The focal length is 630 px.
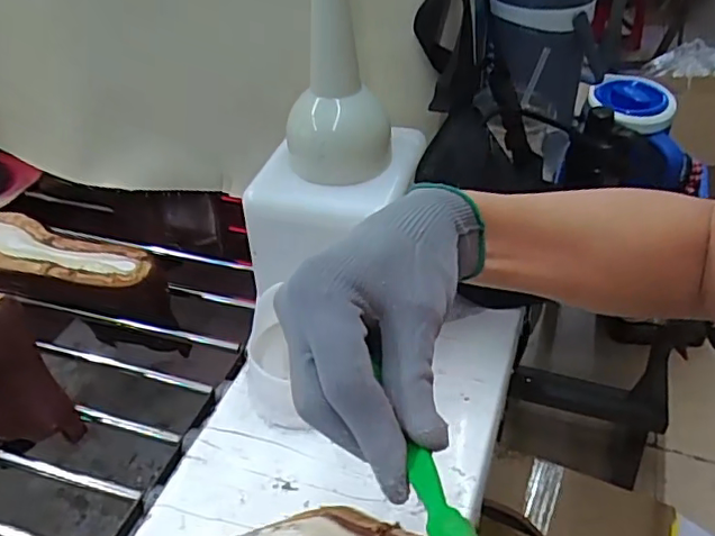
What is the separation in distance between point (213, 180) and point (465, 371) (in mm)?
359

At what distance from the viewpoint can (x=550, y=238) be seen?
0.338 meters

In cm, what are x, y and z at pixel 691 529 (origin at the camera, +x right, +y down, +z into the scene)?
(53.7, 41.9, 99.5)

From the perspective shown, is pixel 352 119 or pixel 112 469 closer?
pixel 352 119

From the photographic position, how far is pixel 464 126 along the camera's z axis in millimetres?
537

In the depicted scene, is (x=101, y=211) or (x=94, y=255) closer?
(x=94, y=255)

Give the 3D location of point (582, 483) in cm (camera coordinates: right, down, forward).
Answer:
(38.4, 36.6, 106.0)

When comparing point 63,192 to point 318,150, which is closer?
point 318,150

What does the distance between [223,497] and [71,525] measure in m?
0.308

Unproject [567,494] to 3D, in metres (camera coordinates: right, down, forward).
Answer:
(0.353, 0.380, 1.047)

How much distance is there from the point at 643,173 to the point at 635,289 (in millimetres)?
638

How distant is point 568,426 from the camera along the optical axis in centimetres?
139.5

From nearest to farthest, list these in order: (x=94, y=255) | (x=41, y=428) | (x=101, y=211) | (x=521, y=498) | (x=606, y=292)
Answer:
(x=606, y=292) → (x=41, y=428) → (x=94, y=255) → (x=101, y=211) → (x=521, y=498)

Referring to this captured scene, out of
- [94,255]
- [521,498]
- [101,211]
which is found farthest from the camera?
[521,498]

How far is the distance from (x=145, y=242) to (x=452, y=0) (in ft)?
1.561

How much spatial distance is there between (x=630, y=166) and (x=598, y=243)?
632mm

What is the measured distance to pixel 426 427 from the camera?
239 millimetres

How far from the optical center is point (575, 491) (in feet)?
3.446

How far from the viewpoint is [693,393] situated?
5.121 feet

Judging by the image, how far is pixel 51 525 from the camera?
0.707 meters

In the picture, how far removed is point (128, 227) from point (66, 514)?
0.344 m

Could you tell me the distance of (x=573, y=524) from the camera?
101.1cm

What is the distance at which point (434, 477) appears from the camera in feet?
0.746
